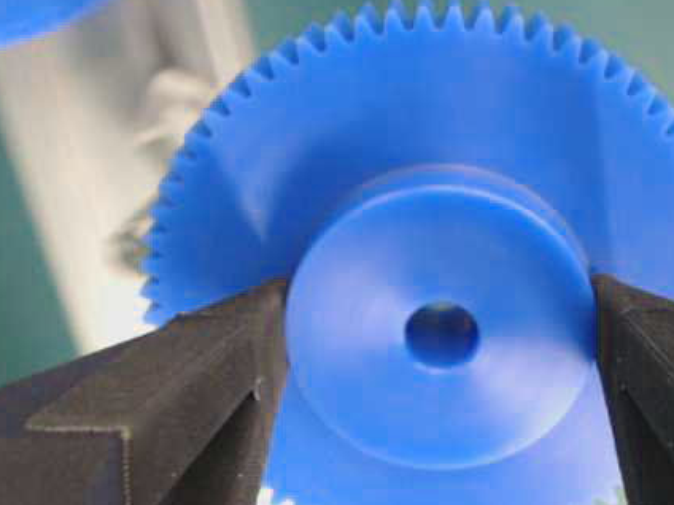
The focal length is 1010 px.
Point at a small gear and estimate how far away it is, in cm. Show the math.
Pixel: (455, 323)
Edges: (278, 501), (582, 39)
Size in the image = sqrt((582 - 278)^2 + (501 - 39)^2) = 553 px
Real size: about 9.5 cm
Depth = focal length * real size / size in the image = 1010 * 9.5 / 553 = 17.4 cm
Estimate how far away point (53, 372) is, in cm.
11.2
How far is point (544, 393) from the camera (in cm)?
15.7
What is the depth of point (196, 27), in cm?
26.0
